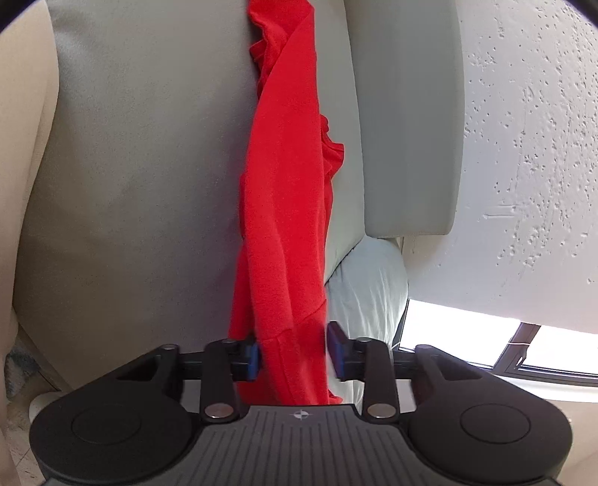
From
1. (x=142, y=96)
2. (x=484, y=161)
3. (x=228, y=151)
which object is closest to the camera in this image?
(x=142, y=96)

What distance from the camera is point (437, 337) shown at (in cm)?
116.3

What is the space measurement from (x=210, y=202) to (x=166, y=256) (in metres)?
0.051

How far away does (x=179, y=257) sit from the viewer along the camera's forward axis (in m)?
0.162

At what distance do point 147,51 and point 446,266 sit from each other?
36.51 inches

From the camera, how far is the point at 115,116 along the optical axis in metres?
0.099

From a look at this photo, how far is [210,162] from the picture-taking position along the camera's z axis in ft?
0.571

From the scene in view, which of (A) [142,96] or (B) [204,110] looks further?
(B) [204,110]

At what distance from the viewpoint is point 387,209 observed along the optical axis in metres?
0.637

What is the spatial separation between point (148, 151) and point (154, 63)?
0.174 feet

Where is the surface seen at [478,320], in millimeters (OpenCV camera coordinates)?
(758, 257, 1007)

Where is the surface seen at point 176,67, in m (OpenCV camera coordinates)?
(-0.075, -0.116, 0.124)

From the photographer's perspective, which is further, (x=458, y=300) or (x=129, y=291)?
(x=458, y=300)

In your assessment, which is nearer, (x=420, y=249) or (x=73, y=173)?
(x=73, y=173)

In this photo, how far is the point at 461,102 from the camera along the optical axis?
48.4cm

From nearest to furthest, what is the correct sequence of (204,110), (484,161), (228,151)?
(204,110) < (228,151) < (484,161)

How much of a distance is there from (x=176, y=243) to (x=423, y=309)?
45.71 inches

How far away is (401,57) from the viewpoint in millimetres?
432

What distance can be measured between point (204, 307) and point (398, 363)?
146 millimetres

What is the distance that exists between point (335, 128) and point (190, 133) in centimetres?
30.5

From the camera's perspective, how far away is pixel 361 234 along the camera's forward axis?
657 millimetres

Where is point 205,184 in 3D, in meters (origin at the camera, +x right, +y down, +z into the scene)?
(-0.065, -0.052, 0.174)

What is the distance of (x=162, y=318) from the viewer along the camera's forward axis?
15.4cm
